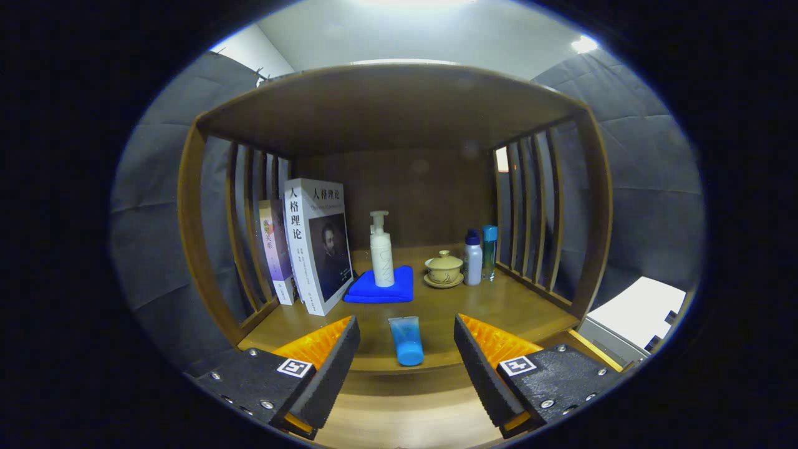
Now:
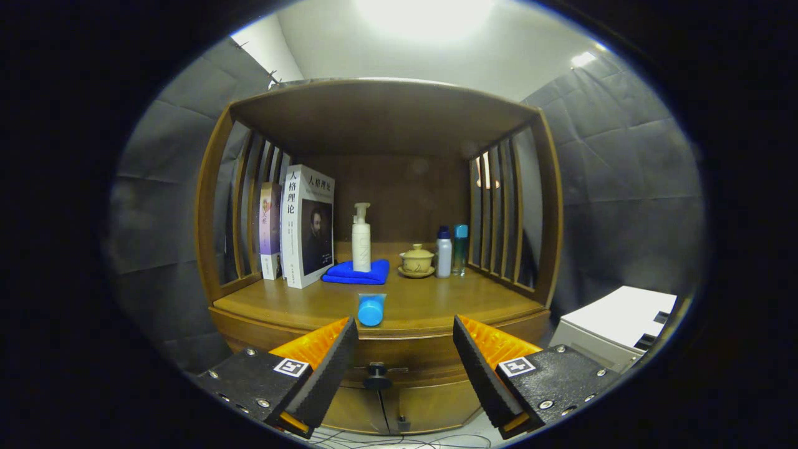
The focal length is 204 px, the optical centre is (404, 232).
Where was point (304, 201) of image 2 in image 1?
[311, 220]
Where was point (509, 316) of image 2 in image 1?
[547, 336]
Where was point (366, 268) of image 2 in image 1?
[390, 282]
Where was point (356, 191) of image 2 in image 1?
[369, 193]
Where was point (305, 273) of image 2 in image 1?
[325, 299]
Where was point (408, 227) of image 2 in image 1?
[431, 228]
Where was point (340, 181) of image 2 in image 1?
[350, 185]
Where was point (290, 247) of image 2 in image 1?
[305, 275]
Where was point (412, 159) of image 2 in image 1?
[428, 153]
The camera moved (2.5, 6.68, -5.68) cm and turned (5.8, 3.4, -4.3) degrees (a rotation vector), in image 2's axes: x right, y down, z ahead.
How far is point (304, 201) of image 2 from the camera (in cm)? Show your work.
Same point in image 1: (311, 220)
Lens distortion: too large to triangulate
Depth ≈ 36.5 cm
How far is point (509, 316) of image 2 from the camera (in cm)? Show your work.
Same point in image 1: (547, 336)
Lens distortion: too large to triangulate
Depth ≈ 25.5 cm
